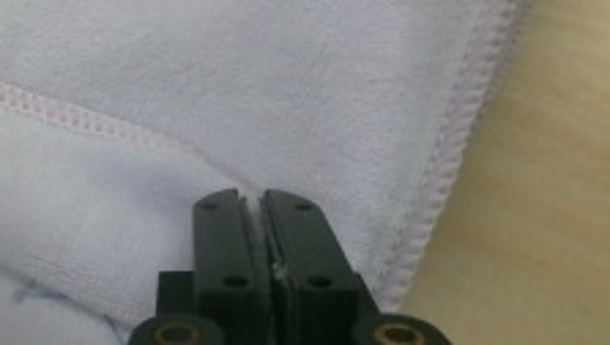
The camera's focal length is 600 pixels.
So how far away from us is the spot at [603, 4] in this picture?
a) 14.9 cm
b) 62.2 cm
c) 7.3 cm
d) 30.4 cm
a
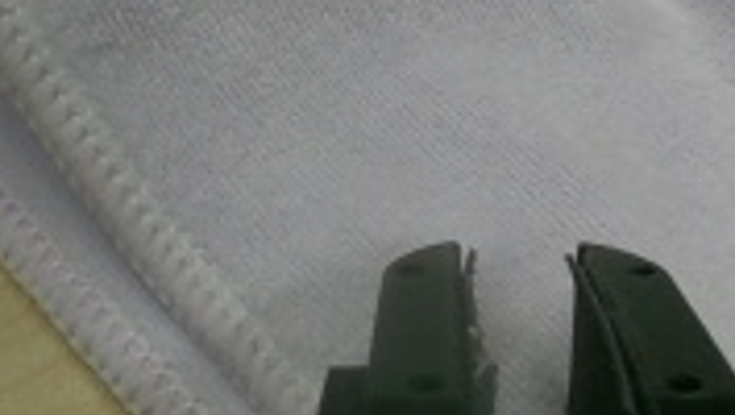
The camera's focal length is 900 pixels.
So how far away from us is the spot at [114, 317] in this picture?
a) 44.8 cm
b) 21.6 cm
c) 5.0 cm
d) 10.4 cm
d
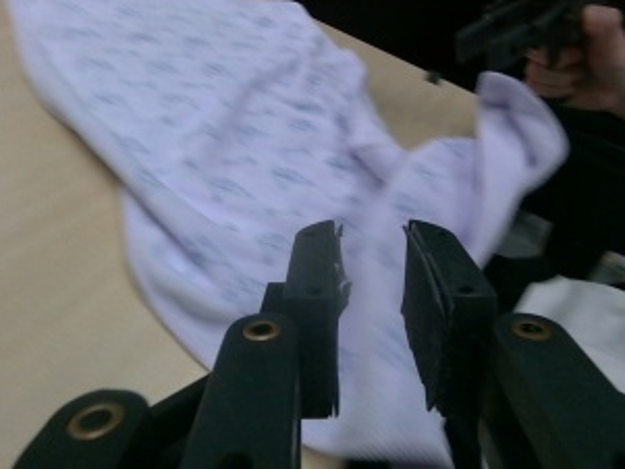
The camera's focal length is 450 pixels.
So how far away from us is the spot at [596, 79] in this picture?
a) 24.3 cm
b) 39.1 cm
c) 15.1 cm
b
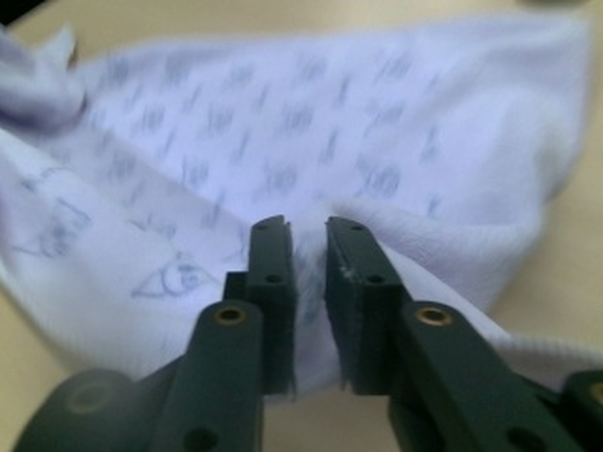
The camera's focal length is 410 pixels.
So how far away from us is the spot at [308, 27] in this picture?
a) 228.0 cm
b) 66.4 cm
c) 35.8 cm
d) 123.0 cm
c
